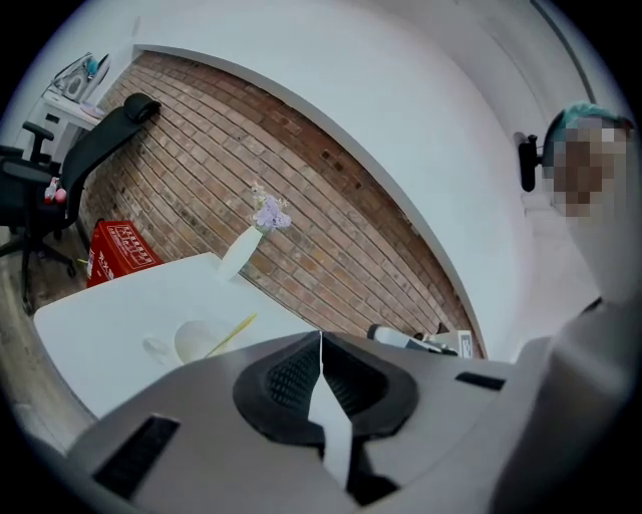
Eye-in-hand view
how far apart the brick wall @ [330, 211] and pixel [337, 340]
Use millimetres.
The distance is about 614 millimetres.
Can the camera see the cup right now?
yes
How far is pixel [230, 235] away from pixel [298, 130] in millimetres?
My estimate is 563 millimetres.
Not the pixel distance, the real one: how far is pixel [454, 243] from pixel [301, 247] in millimetres?
roughly 768 millimetres
